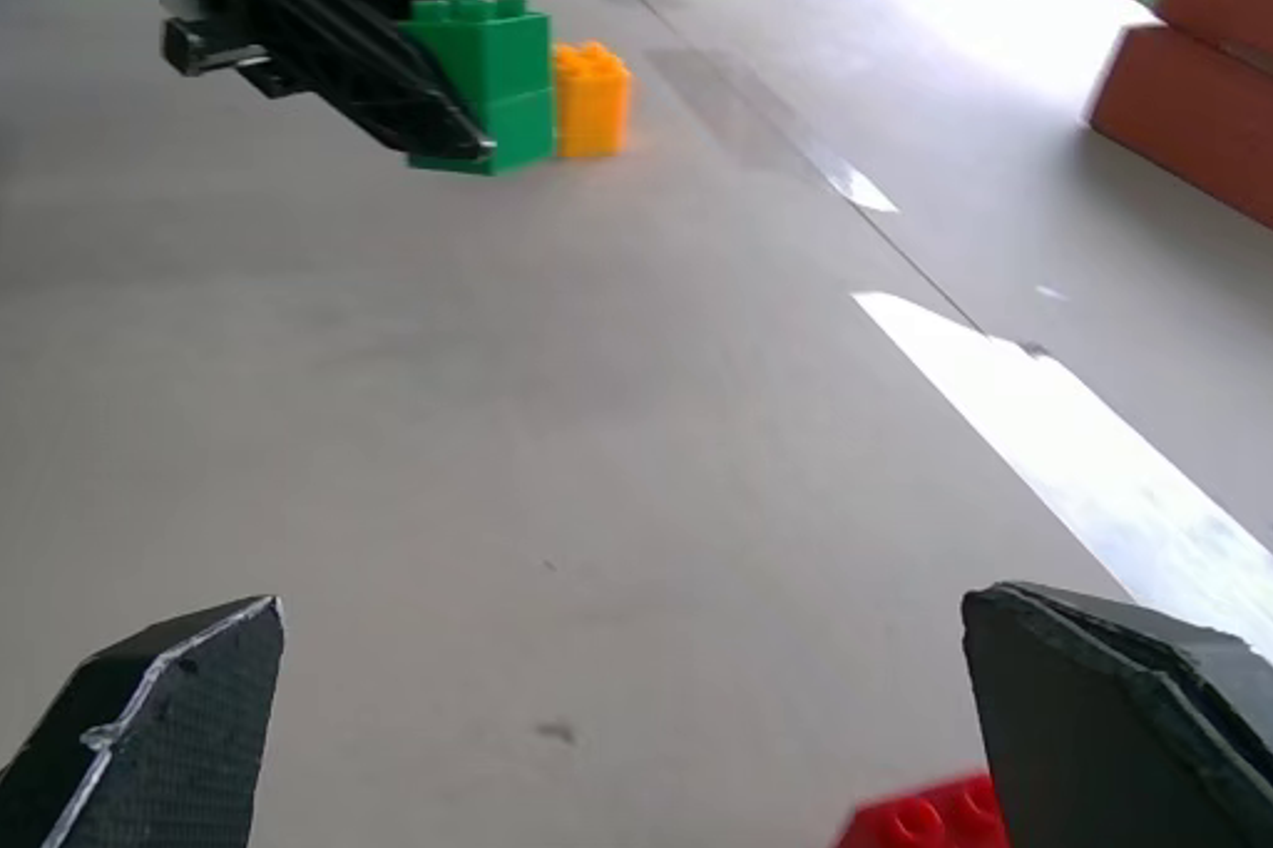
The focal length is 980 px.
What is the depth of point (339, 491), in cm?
27.7
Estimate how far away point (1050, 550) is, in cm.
28.1
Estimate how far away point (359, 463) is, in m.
0.287
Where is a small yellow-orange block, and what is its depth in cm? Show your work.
Location: (595, 98)
Opposite edges: (591, 41), (591, 157)
Span in pixels = 157 - 41 = 116 px
Real span ≈ 5.0 cm
Distance = focal length · real span / span in pixels = 980 · 5.0 / 116 = 42.2 cm
